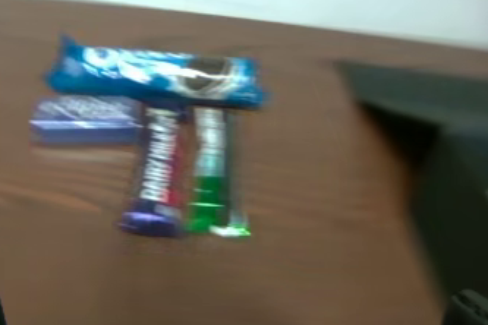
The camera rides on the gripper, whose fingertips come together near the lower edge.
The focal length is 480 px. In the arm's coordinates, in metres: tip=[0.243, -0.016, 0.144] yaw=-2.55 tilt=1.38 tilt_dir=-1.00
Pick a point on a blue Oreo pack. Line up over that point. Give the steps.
Blue Oreo pack: pixel (138, 73)
Where the gripper would land: below the image
Error right in the image ≈ -0.052 m
Error up in the image ≈ 0.305 m
Image right, in the arm's axes = (cos(yaw), sin(yaw)) = (cos(-2.55), sin(-2.55)) = (-0.830, -0.558)
Image up, in the arm's axes = (-sin(yaw), cos(yaw)) = (0.558, -0.830)
Move = error right × image right + error up × image up = -0.052 × (-0.830, -0.558) + 0.305 × (0.558, -0.830) = (0.213, -0.224) m
Goal = tip + move = (0.243, -0.016) + (0.213, -0.224) = (0.456, -0.240) m
Length of the move = √(0.213² + (-0.224)²) = 0.309 m
Already lined up (within 0.02 m)? 0.309 ≥ 0.02, so no
